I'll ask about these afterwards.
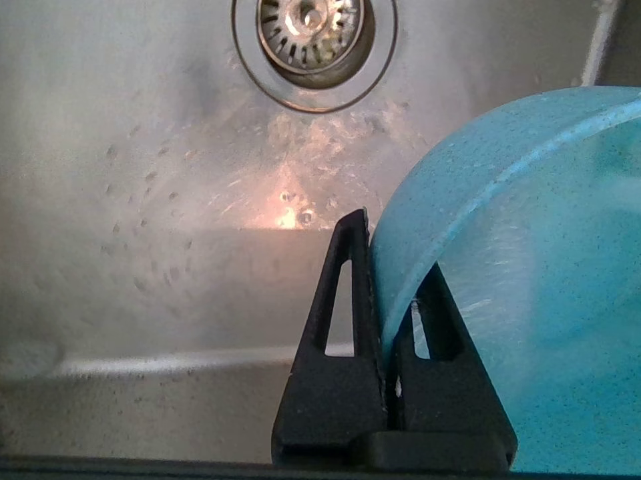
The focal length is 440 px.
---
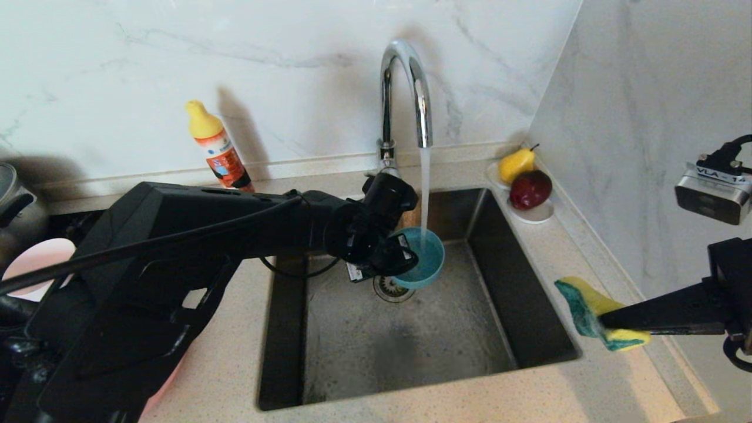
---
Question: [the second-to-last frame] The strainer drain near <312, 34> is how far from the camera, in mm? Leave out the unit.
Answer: 320

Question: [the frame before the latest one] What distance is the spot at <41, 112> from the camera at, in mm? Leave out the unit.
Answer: 289

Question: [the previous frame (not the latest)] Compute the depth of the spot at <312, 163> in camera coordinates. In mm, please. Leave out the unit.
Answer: 349

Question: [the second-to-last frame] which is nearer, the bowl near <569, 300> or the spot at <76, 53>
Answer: bowl near <569, 300>

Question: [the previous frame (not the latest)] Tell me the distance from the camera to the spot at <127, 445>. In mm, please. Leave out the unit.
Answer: 308

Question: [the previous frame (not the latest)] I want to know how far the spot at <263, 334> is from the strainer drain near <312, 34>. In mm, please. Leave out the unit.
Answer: 243

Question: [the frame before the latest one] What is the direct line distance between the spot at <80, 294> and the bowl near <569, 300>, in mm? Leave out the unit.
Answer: 326

